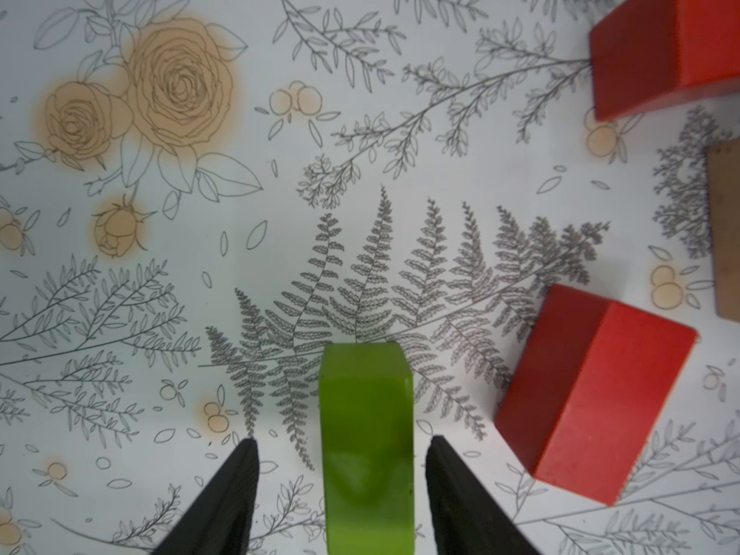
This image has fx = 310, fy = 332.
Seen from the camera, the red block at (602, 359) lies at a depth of 94 mm.
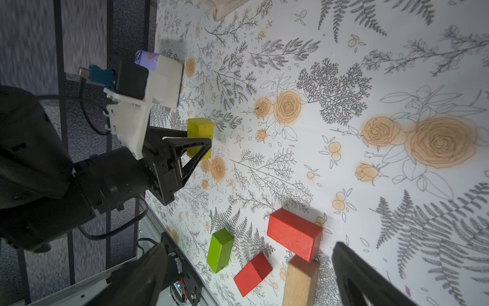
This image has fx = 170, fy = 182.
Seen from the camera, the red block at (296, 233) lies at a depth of 199 mm.
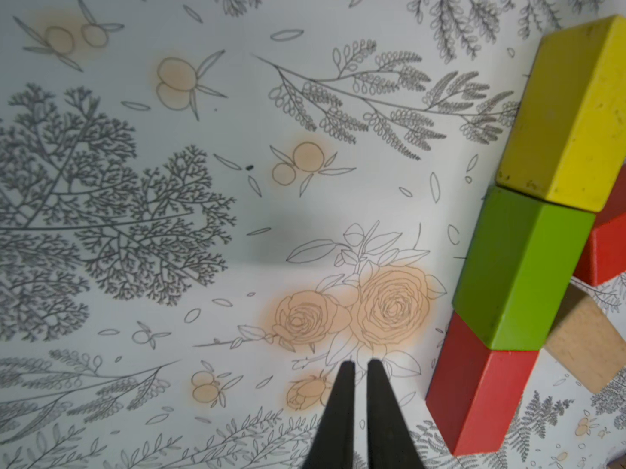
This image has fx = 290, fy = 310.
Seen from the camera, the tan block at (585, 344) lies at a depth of 137 mm.
